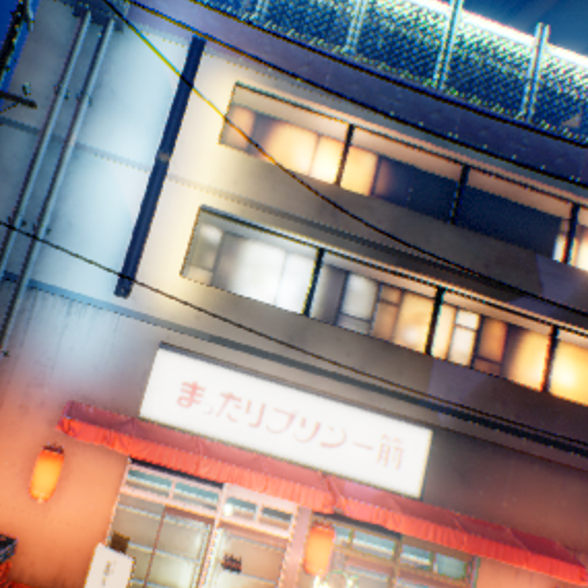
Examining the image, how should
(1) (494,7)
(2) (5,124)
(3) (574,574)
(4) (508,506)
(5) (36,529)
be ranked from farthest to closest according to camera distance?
(1) (494,7), (4) (508,506), (3) (574,574), (2) (5,124), (5) (36,529)

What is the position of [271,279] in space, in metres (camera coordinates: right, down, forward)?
(-0.64, -0.29, 14.96)

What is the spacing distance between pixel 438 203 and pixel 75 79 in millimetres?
8889

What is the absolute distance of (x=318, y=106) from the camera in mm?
15020

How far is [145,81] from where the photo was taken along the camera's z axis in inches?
542

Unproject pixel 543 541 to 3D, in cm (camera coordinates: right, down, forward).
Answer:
(486, 506, 1437)

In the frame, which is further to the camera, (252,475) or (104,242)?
(104,242)

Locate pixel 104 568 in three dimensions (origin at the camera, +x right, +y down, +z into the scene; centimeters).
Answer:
(-292, 420, 952)

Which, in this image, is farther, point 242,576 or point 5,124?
point 242,576

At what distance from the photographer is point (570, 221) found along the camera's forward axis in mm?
16803

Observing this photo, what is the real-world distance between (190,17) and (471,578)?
518 inches

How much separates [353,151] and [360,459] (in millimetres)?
7138

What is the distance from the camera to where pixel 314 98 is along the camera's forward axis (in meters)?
15.0

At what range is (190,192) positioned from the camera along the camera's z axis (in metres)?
13.6

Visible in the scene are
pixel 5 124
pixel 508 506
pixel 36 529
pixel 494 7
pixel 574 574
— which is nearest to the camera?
pixel 36 529

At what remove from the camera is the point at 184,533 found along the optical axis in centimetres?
1398

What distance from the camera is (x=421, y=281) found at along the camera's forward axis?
15206 mm

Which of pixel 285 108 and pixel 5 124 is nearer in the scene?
pixel 5 124

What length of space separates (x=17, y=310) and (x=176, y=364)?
3.30m

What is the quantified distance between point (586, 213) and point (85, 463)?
1302cm

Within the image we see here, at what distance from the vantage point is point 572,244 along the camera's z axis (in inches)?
700

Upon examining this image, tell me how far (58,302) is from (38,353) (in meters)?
1.08

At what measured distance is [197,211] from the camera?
44.6 ft
